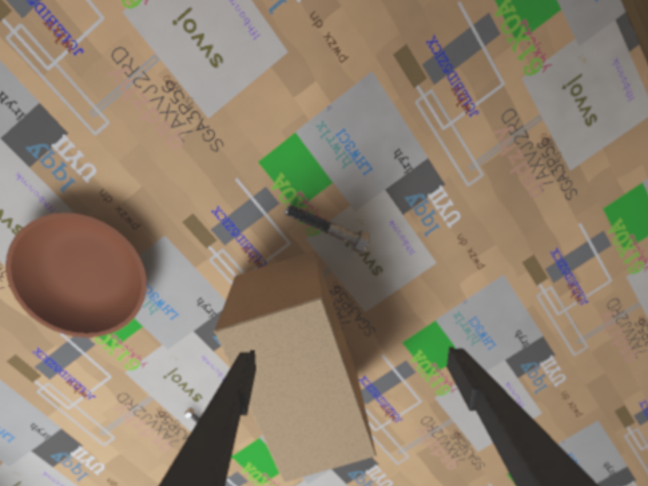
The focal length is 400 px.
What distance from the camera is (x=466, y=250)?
0.27m

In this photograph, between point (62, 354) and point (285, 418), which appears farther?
point (62, 354)

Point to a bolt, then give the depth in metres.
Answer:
(330, 228), 0.248 metres

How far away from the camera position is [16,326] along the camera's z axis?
0.26 meters

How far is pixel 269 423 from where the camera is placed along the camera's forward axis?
0.21 metres

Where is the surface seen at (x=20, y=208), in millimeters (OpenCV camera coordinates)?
(-182, -20, 242)

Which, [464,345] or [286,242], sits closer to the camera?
[286,242]

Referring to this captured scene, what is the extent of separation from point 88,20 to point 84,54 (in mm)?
17

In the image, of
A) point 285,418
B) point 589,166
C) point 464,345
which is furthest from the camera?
point 464,345

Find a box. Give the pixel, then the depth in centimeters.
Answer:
[297,367], 20.4 centimeters

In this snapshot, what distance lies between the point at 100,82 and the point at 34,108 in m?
0.04

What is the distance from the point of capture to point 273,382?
20.6 cm

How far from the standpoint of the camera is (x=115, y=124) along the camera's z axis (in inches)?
9.10

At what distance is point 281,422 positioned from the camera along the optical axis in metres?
0.21

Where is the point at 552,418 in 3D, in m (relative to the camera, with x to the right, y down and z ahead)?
(0.179, 0.138, 0.317)

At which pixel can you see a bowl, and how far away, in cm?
(75, 275), 25.2 cm

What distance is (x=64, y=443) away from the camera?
294 millimetres

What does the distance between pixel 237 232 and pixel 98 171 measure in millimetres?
88

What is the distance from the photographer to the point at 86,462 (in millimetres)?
301

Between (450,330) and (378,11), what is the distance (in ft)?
0.68
